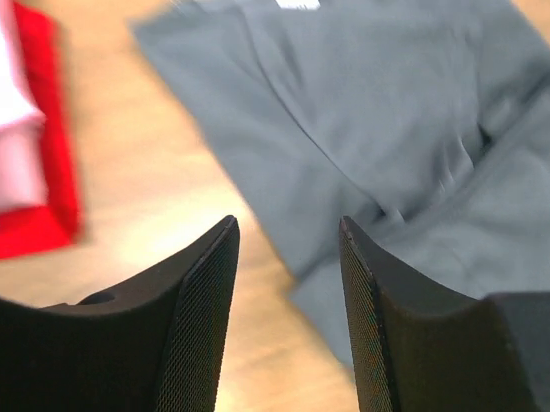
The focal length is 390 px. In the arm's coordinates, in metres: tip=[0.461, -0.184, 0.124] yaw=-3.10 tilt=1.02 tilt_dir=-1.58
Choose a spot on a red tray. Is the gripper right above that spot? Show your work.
Red tray: at (48, 169)
Spot straight below the gripper: (281, 229)
Error right in the image ≈ -0.142 m
Error up in the image ≈ 0.036 m
Image right, in the arm's axes = (cos(yaw), sin(yaw)) = (cos(-3.10), sin(-3.10)) = (-0.999, -0.042)
Image up, in the arm's axes = (-sin(yaw), cos(yaw)) = (0.042, -0.999)
Move = error right × image right + error up × image up = -0.142 × (-0.999, -0.042) + 0.036 × (0.042, -0.999) = (0.143, -0.030) m
New position = tip + move = (0.461, -0.184) + (0.143, -0.030) = (0.604, -0.214) m
Length of the move = √(0.143² + (-0.030)²) = 0.146 m
Lined up (within 0.02 m)? 0.146 ≥ 0.02, so no
